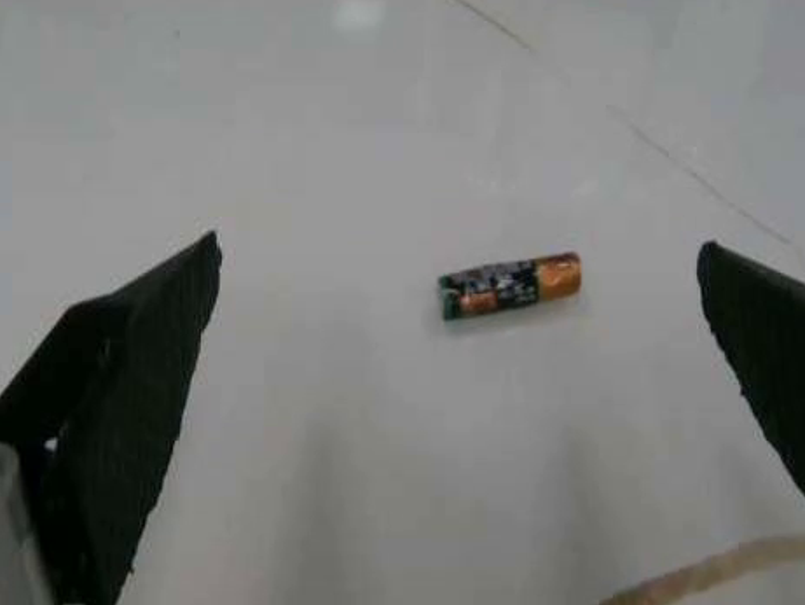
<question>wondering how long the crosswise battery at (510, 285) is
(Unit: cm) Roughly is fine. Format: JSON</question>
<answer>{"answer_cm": 4}</answer>
